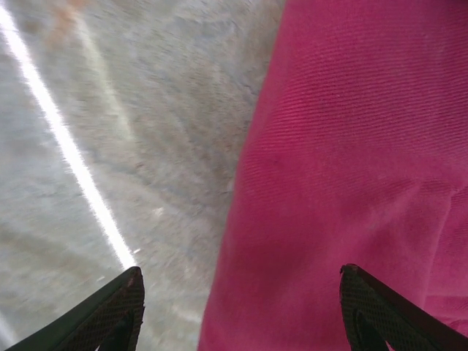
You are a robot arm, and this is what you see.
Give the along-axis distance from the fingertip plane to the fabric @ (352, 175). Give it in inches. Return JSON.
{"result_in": 1.3}
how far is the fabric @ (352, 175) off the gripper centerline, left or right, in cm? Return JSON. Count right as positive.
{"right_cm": 4.4}
